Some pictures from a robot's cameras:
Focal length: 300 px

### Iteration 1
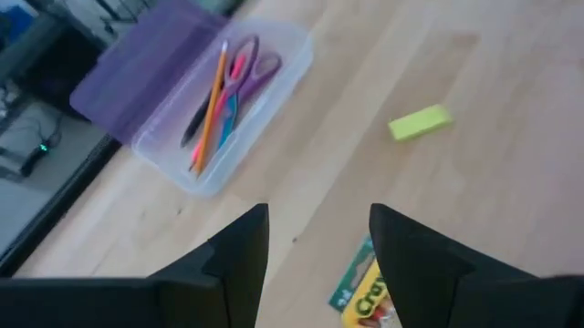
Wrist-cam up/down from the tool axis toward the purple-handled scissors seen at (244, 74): up

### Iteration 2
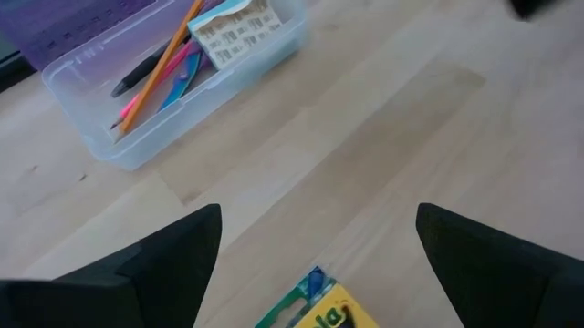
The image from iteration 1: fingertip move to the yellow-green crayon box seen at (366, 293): right by 1.5 inches, then down by 3.5 inches, then forward by 2.2 inches
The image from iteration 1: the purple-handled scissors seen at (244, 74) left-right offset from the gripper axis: left by 2.8 inches
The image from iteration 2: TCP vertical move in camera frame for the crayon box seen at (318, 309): down
